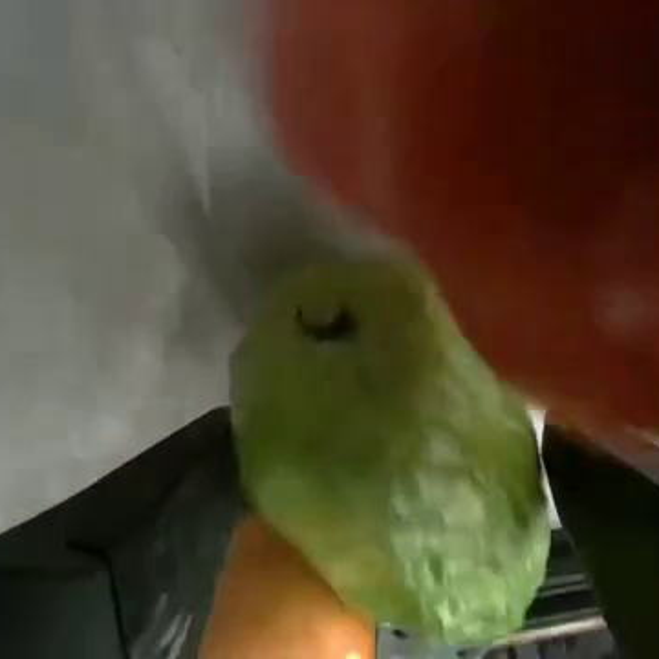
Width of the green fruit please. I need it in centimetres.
4.3
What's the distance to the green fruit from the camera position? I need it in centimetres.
8.7
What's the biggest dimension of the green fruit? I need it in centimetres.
7.1
